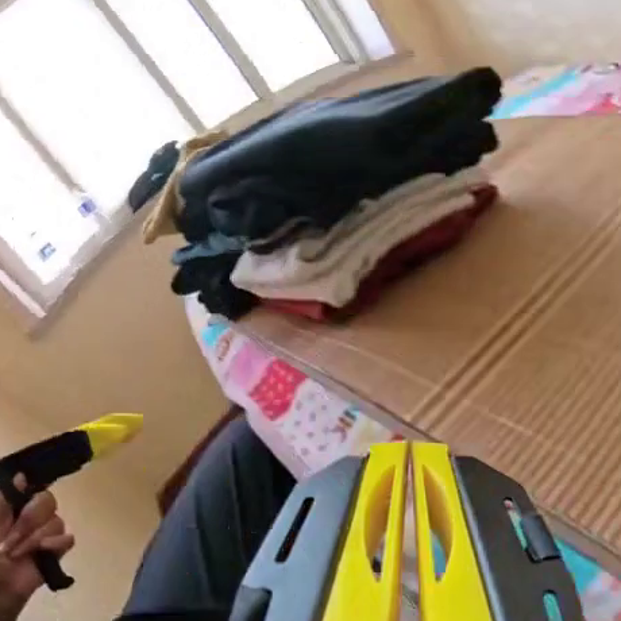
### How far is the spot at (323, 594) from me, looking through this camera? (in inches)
2.3 in

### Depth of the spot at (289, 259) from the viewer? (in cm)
39.7 cm

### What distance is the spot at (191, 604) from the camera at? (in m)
0.236 m

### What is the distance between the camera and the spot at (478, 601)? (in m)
0.050 m

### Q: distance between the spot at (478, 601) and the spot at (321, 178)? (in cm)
37.3 cm

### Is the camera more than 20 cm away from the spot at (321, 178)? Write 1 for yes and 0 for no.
1

